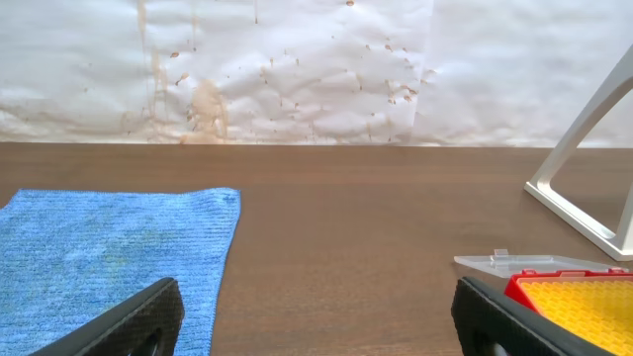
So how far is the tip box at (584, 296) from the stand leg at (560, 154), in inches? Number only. 11.1
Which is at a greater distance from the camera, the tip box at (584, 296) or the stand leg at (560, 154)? stand leg
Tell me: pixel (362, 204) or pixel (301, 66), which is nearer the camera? pixel (362, 204)
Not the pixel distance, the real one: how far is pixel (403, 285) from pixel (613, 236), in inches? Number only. 11.4
